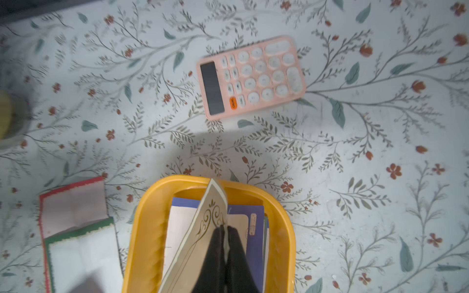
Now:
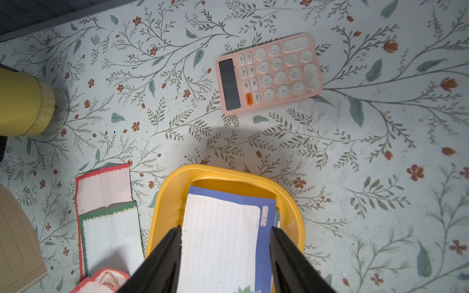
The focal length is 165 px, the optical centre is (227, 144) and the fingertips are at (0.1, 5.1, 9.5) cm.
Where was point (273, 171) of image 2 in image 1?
[260, 176]
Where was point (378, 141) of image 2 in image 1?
[359, 141]
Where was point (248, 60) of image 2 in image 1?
[230, 63]
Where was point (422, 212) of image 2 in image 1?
[402, 209]
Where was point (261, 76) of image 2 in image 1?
[244, 79]
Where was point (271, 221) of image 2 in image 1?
[259, 229]
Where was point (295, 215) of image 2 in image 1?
[284, 220]
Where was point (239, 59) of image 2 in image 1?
[222, 61]
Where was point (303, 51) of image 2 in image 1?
[285, 54]
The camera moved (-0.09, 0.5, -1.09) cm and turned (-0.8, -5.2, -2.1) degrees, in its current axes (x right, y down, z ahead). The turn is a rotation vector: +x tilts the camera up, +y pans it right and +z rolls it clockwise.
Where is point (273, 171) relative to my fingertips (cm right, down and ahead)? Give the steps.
In image 1: (260, 176)
Lens distortion: small
With the camera's turn undone = (260, 176) rotated by (0.8, 5.2, 2.1) degrees = (275, 176)
Disparity in y = 176 - 171 = 5 px, too small to triangulate
Depth ≈ 23.4 cm
Right of the camera ≈ 6.4 cm
Down from the camera ≈ 3.6 cm
From the fingertips = (right, down, depth) - fingertips = (6.4, 3.6, 23.4) - (0.1, 5.1, 9.5) = (6.3, -1.5, 13.9) cm
Between the fingers? no
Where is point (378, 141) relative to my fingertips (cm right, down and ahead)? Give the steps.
In image 1: (359, 141)
Lens distortion: small
With the camera's turn undone = (359, 141) rotated by (0.8, 5.2, 2.1) degrees = (386, 144)
Disparity in x = 386 - 378 = 8 px, too small to triangulate
Depth ≈ 20.9 cm
Right of the camera = (x - centre x) * depth / focal length = (378 - 227) * 20.9 / 165 = 19.1 cm
Down from the camera = (y - centre y) * depth / focal length = (141 - 144) * 20.9 / 165 = -0.4 cm
From the fingertips = (right, down, depth) - fingertips = (19.1, -0.4, 20.9) - (0.1, 5.1, 9.5) = (19.0, -5.5, 11.4) cm
Between the fingers? no
